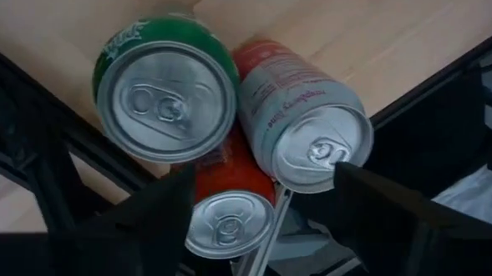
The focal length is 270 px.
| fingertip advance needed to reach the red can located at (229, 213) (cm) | 3.2 |
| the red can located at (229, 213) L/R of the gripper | left |
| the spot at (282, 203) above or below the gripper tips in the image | below |
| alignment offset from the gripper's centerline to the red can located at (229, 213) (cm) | 1.5 to the left, 4.4 down |
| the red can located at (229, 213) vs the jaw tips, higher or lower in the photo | lower |
